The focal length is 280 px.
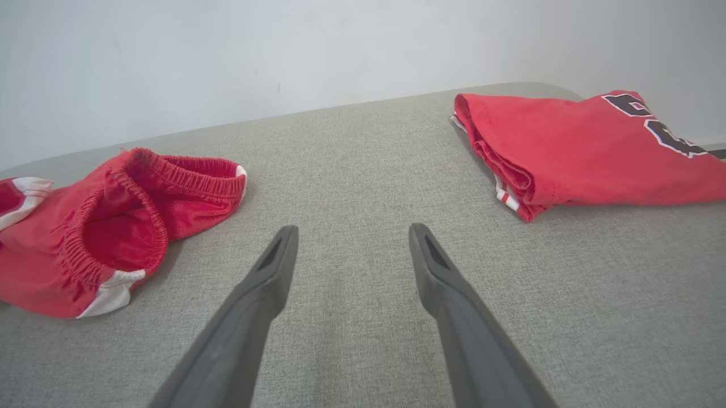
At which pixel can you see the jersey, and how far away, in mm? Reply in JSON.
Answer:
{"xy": [572, 147], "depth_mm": 218}

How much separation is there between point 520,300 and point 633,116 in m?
0.222

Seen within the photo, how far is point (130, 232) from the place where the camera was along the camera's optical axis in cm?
19.4

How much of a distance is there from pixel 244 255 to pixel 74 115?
66.5cm

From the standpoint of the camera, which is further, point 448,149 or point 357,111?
point 357,111

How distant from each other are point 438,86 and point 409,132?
32.1 centimetres

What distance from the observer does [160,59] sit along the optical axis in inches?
19.70

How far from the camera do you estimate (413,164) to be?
26.3 centimetres

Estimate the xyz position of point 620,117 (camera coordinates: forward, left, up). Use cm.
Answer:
(24.2, -23.2, 9.7)

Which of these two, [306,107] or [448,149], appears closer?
[448,149]

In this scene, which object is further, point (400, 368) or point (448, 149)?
point (448, 149)

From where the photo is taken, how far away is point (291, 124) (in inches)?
14.56

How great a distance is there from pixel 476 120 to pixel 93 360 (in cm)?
33.9

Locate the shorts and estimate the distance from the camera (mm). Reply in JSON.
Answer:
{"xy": [91, 238], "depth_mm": 177}

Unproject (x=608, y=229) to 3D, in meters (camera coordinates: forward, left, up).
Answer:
(0.191, -0.173, -0.003)

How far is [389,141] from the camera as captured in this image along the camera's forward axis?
0.299 m

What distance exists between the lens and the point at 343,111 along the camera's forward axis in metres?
0.390

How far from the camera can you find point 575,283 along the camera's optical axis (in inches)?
6.61

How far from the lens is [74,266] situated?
0.156 metres
